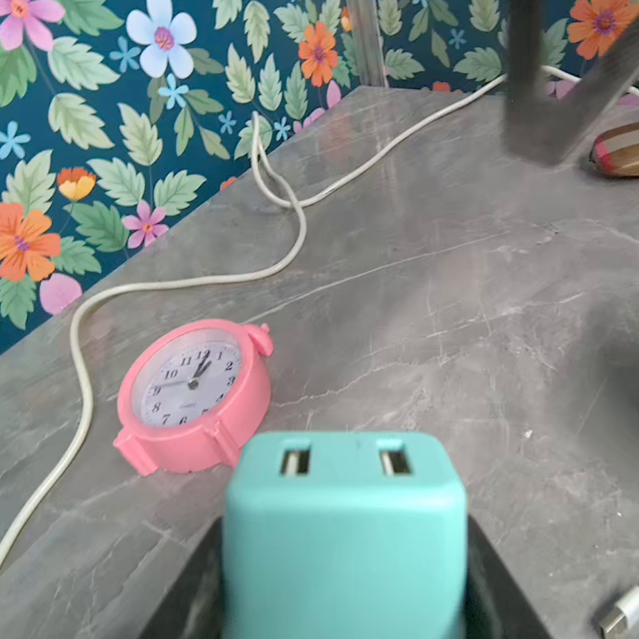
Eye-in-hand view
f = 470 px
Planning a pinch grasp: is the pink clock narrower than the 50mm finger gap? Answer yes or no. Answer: no
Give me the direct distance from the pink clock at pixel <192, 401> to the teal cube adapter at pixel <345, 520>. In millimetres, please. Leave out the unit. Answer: 286
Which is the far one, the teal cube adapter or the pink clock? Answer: pink clock
